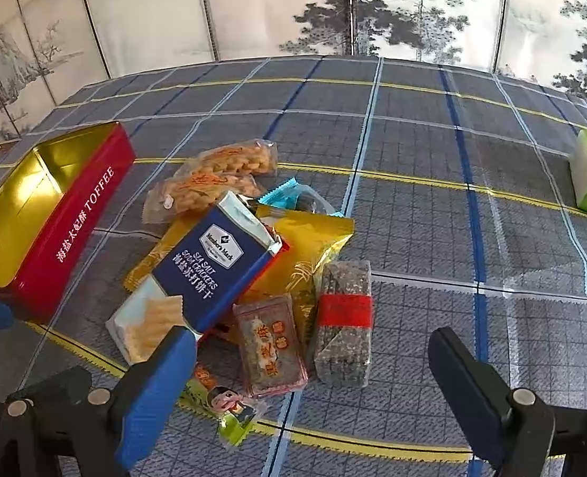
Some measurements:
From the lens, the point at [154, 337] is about 6.5 inches away.
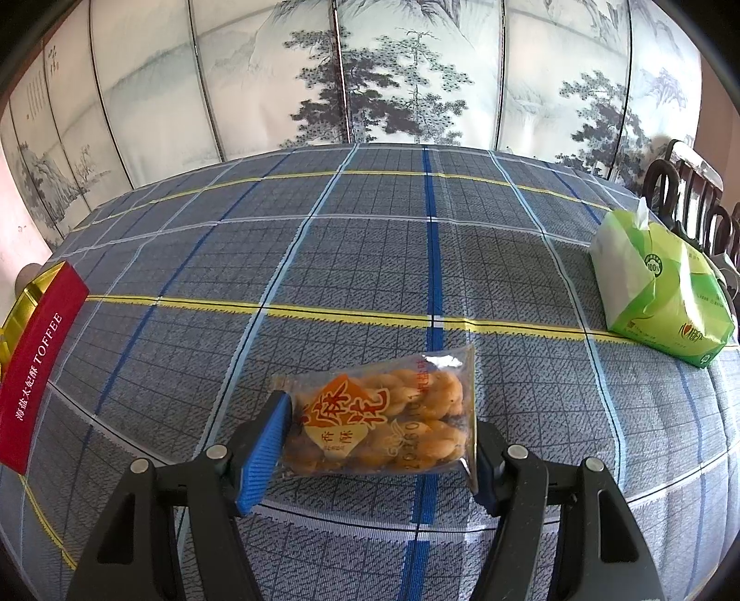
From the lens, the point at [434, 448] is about 3.1 inches away.
